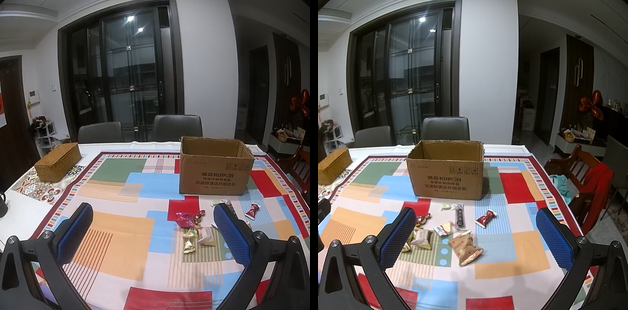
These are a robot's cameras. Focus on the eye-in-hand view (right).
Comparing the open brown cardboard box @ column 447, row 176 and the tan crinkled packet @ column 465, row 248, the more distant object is the open brown cardboard box.
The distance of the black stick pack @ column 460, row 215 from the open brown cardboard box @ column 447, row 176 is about 4.6 inches.
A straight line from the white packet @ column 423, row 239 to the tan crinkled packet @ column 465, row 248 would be 4.2 inches long.
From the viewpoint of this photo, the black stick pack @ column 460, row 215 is 15.7 inches away.
